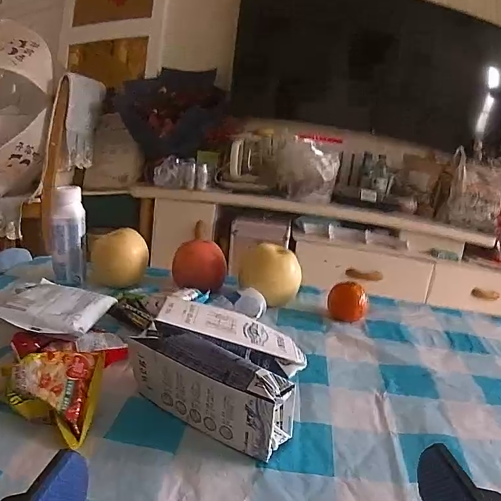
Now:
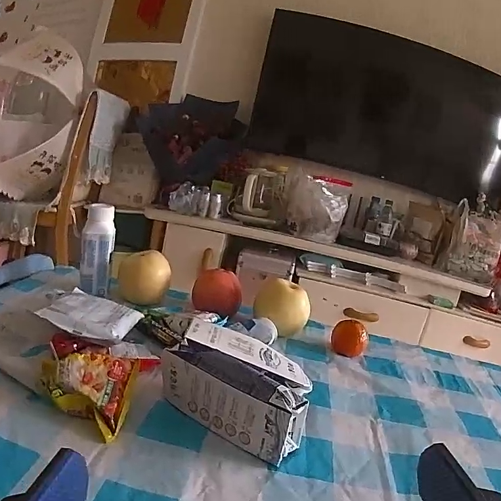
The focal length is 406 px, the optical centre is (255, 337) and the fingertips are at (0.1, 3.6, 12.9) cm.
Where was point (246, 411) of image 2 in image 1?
[224, 402]
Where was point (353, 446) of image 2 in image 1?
[356, 429]
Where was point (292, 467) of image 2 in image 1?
[284, 462]
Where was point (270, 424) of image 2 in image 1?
[251, 416]
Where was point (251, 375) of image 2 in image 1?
[225, 360]
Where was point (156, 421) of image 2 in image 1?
[128, 421]
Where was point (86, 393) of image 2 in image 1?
[44, 398]
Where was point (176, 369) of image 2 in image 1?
[145, 359]
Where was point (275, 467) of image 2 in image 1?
[264, 463]
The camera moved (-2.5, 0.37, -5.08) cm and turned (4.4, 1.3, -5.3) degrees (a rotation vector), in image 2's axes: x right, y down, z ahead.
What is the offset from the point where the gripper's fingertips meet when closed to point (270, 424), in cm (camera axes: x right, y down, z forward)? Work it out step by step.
Same point in image 1: (251, 416)
Lens distortion: small
Corrected for the turn = (251, 416) rotated by (-4.4, -1.3, 5.3) degrees = (233, 448)
Shift in x = 233 - 270 = -37 px
Pixels from centre = 233 - 255 = -22 px
Depth = (focal length * move right - pixels from centre * move ahead) / shift = (406 * (-2.5) - (-22) * (-5.08)) / (-37) = (-1015 - 111.76) / (-37) = -1126.76 / (-37) = 30.5 cm
Right of the camera: about 1.1 cm
Down from the camera: about 6.7 cm
From the fingertips = (right, down, depth) - fingertips = (1.1, 6.7, 30.5) - (0.1, 3.6, 12.9) = (1.0, 3.1, 17.6) cm
Would the fingertips close on that exact spot? no
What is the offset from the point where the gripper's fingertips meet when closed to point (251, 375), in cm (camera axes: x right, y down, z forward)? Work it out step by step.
Same point in image 1: (225, 360)
Lens distortion: small
Corrected for the turn = (225, 360) rotated by (-4.4, -1.3, 5.3) degrees = (212, 388)
Shift in x = 212 - 251 = -39 px
Pixels from centre = 212 - 255 = -43 px
Depth = (focal length * move right - pixels from centre * move ahead) / shift = (406 * (-2.5) - (-43) * (-5.08)) / (-39) = (-1015 - 218.44) / (-39) = -1233.44 / (-39) = 31.6 cm
Right of the camera = (x - centre x) * depth / focal length = (251 - 255) * 31.6 / 406 = -0.3 cm
Down from the camera = (y - centre y) * depth / focal length = (375 - 337) * 31.6 / 406 = 3.0 cm
From the fingertips = (right, down, depth) - fingertips = (-0.3, 3.0, 31.6) - (0.1, 3.6, 12.9) = (-0.4, -0.6, 18.7) cm
Would the fingertips close on that exact spot? no
